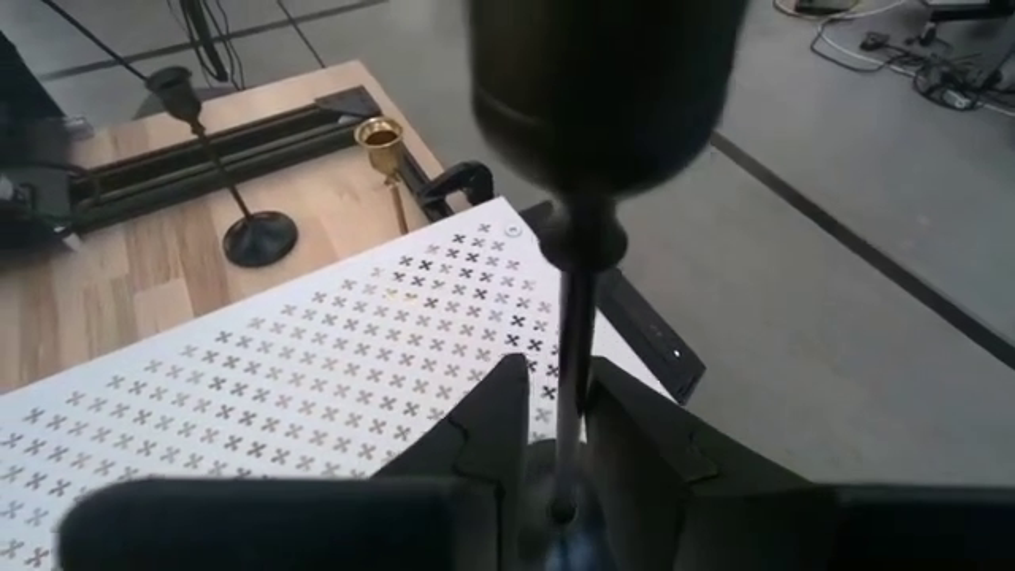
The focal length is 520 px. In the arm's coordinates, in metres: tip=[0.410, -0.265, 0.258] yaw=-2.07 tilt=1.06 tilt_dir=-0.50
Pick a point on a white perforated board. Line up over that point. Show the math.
White perforated board: pixel (297, 386)
Where the gripper would land: (559, 376)
Offset right in the picture ≈ -0.107 m
Offset up in the picture ≈ 0.060 m
Picture right, in the arm's axes = (cos(yaw), sin(yaw)) = (cos(-2.07), sin(-2.07)) = (-0.479, -0.878)
Picture up, in the arm's axes = (-sin(yaw), cos(yaw)) = (0.878, -0.479)
Move = offset right * picture right + offset up * picture up = -0.107 * (-0.479, -0.878) + 0.060 * (0.878, -0.479) = (0.104, 0.065) m
Goal = tip + move = (0.410, -0.265) + (0.104, 0.065) = (0.514, -0.200) m
Length of the move = sqrt(0.104^2 + 0.065^2) = 0.123 m
Lined up before the move (within 0.02 m)? 0.123 >= 0.02, so no
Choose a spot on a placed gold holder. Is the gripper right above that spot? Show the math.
Placed gold holder: pixel (378, 132)
Where the gripper would land: (559, 376)
Offset right in the picture ≈ -0.101 m
Offset up in the picture ≈ 0.255 m
Picture right, in the arm's axes = (cos(yaw), sin(yaw)) = (cos(-2.07), sin(-2.07)) = (-0.479, -0.878)
Picture up, in the arm's axes = (-sin(yaw), cos(yaw)) = (0.878, -0.479)
Move = offset right * picture right + offset up * picture up = -0.101 * (-0.479, -0.878) + 0.255 * (0.878, -0.479) = (0.272, -0.033) m
Goal = tip + move = (0.410, -0.265) + (0.272, -0.033) = (0.682, -0.298) m
Length of the move = sqrt(0.272^2 + (-0.033)^2) = 0.274 m
Lined up (within 0.02 m)? 0.274 >= 0.02, so no
